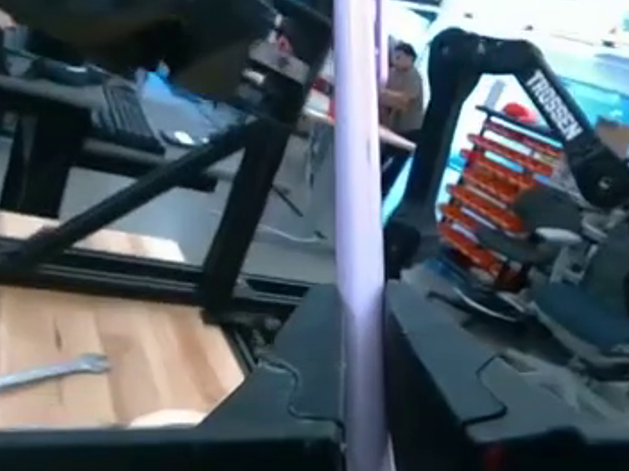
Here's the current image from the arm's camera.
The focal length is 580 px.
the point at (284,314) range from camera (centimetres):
75.2
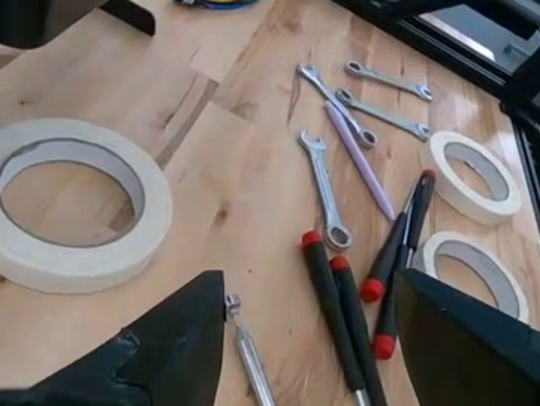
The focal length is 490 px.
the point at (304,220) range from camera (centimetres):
36.8
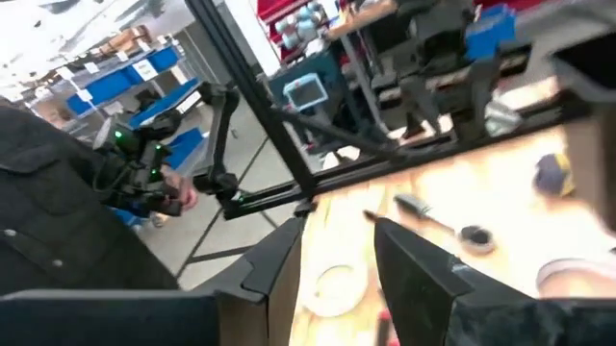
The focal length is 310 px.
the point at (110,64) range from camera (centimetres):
334.6
